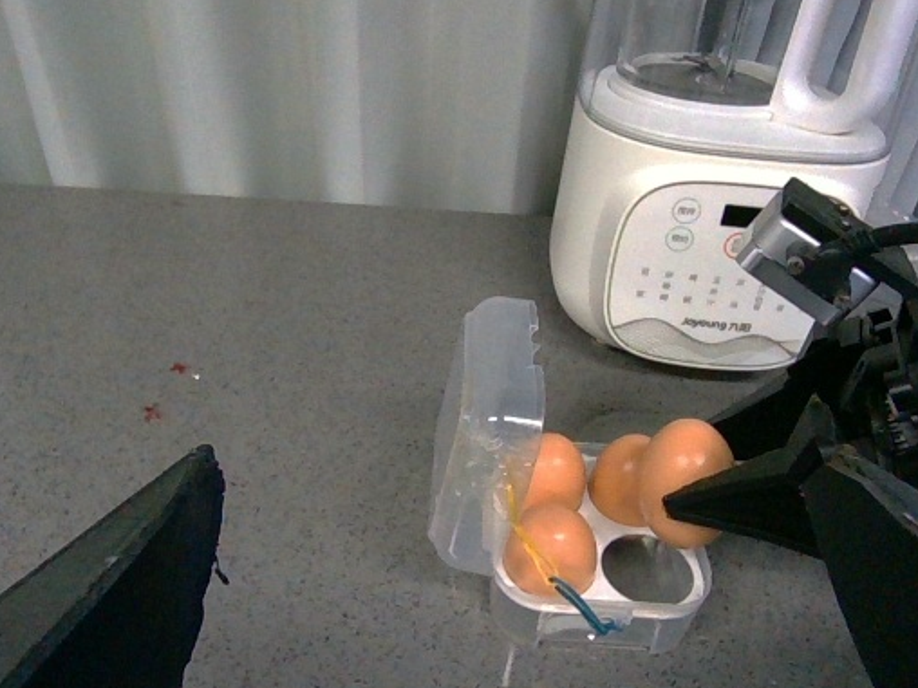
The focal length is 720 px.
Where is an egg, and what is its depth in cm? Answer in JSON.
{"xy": [557, 531], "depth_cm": 31.0}
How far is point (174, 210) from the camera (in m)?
0.726
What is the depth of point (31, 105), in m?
0.693
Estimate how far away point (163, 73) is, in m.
0.669
